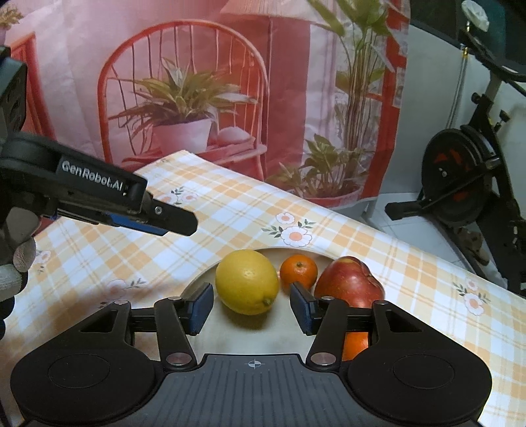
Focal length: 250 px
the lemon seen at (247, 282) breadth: 0.055m
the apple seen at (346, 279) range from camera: 0.185m
